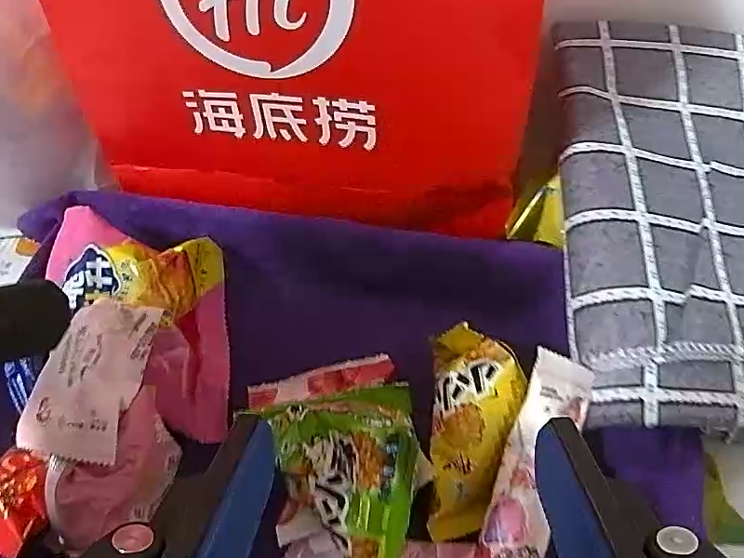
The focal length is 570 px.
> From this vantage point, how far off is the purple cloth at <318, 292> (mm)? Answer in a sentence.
The distance between the lens and the purple cloth at <318, 292> is 288 millimeters.
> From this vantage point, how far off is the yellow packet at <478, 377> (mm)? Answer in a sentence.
The distance between the lens and the yellow packet at <478, 377> is 207 millimeters.
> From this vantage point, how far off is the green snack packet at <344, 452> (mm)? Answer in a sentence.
The distance between the lens and the green snack packet at <344, 452> is 174 millimeters.
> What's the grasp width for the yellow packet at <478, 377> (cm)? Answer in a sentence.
The yellow packet at <478, 377> is approximately 2.8 centimeters in width.
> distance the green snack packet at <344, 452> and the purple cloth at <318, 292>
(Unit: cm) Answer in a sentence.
As the crow flies, the green snack packet at <344, 452> to the purple cloth at <318, 292> is 12.6 centimeters.
